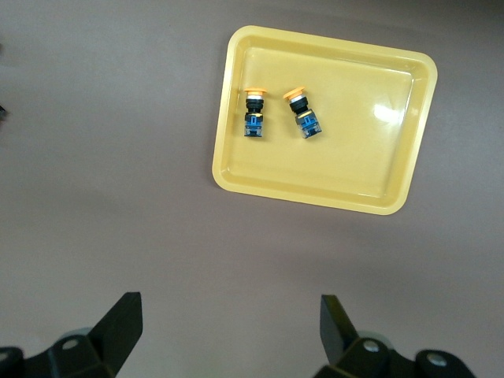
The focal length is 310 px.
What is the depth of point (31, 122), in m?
0.536
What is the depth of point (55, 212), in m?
0.567
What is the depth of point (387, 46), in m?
0.493
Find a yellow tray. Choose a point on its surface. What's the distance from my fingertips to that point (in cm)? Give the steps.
Where the fingertips would meet: at (233, 301), depth ≈ 16.4 cm
Yellow tray: at (368, 92), depth ≈ 50.7 cm
Ahead = object depth - fingertip depth = 50.7 - 16.4 = 34.3 cm
Right of the fingertips ≈ 20.2 cm
Down from the fingertips ≈ -22.3 cm
Distance = √(ahead² + right² + down²) = √(34.3² + 20.2² + (-22.3)²) = 45.6 cm
